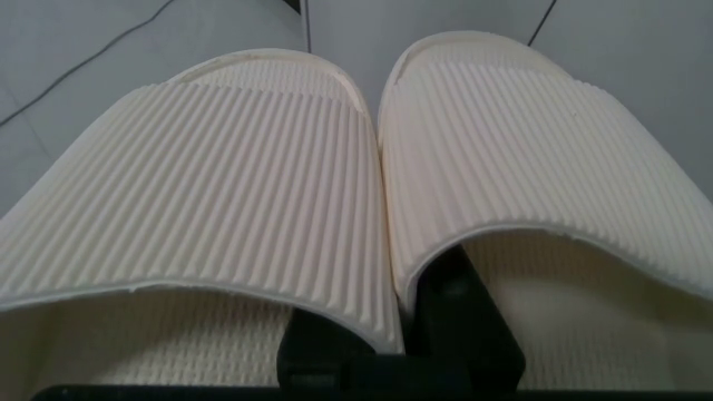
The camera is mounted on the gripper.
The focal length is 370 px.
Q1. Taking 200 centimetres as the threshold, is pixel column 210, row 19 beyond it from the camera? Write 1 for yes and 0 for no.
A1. 0

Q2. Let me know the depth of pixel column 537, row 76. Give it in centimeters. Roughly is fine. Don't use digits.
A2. thirteen centimetres

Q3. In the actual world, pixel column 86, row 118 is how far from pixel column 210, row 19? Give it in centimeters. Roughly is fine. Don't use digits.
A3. forty-one centimetres

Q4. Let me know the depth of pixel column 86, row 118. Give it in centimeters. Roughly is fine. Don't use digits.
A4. eighty-seven centimetres

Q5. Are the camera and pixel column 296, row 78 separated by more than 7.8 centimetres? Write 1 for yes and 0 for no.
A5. 1

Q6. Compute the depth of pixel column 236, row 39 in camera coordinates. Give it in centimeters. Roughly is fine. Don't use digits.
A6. ninety-five centimetres

